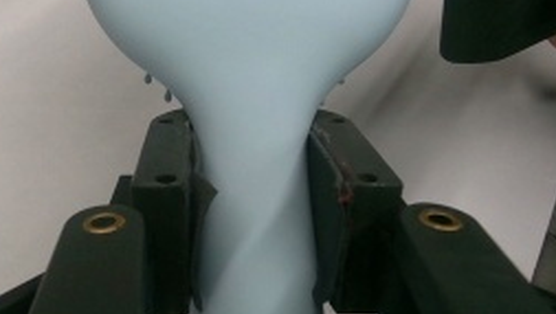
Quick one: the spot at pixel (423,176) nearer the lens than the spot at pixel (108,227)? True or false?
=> false
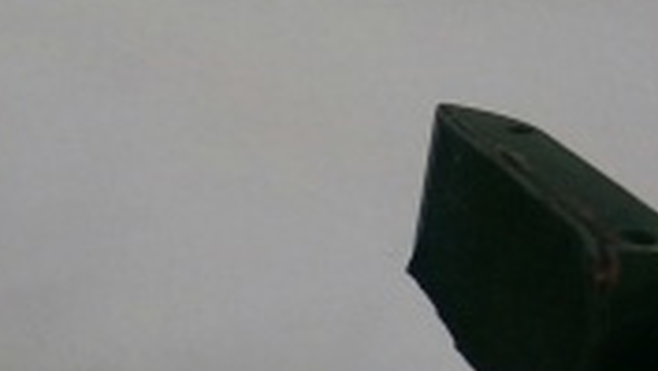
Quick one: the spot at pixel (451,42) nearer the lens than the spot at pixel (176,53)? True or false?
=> false
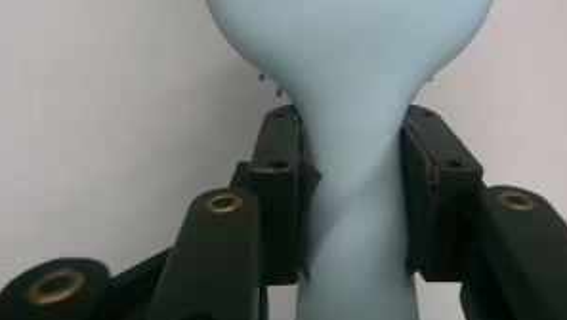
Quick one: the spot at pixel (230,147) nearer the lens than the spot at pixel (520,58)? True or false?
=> true
